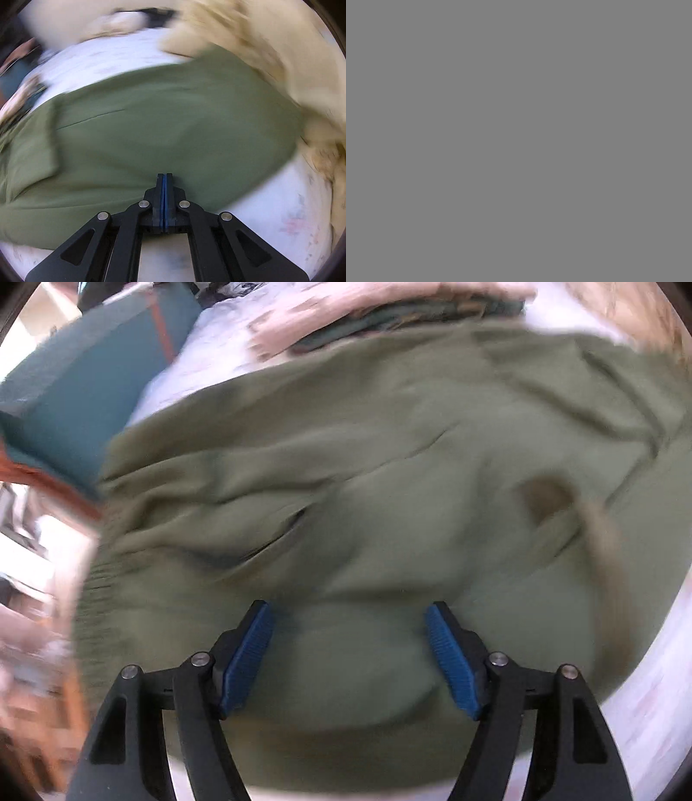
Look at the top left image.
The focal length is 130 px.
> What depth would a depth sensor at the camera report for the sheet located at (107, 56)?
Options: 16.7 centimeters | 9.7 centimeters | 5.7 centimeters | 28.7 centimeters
28.7 centimeters
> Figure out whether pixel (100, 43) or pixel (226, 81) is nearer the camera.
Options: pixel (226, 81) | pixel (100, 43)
pixel (226, 81)
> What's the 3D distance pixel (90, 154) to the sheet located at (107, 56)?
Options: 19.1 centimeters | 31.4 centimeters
31.4 centimeters
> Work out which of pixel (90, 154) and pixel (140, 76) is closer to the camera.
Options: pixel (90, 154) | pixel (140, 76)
pixel (90, 154)
